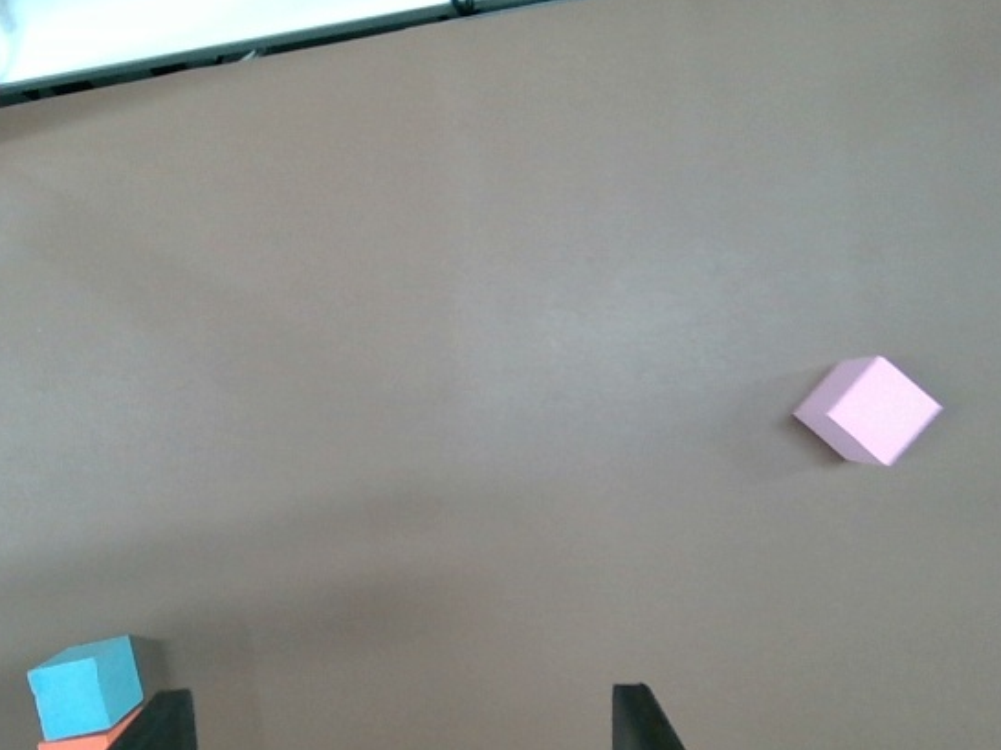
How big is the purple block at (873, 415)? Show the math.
Actual size ≈ 8.0 cm
Edge pixels: (827, 376), (908, 445)
Size in the image = √((908 − 827)² + (445 − 376)²) = 106 px
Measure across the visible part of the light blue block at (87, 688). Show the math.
Actual size ≈ 8.6 cm
Edge pixels: (35, 701), (140, 676)
Size in the image = √((140 − 35)² + (701 − 676)²) = 108 px
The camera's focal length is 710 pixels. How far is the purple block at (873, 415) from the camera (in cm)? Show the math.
Distance from the camera = focal length × actual size ÷ size in the image = 710 × 8.0 ÷ 106 = 53.6 cm
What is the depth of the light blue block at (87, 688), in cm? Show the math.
Distance from the camera = focal length × actual size ÷ size in the image = 710 × 8.6 ÷ 108 = 56.5 cm
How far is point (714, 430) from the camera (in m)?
0.597
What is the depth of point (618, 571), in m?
0.609
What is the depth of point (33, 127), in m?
0.625
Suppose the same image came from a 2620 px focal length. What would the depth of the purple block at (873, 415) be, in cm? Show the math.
Distance from the camera = focal length × actual size ÷ size in the image = 2620 × 8.0 ÷ 106 = 197.7 cm
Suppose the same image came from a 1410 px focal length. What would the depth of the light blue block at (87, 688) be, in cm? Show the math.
Distance from the camera = focal length × actual size ÷ size in the image = 1410 × 8.6 ÷ 108 = 112.3 cm
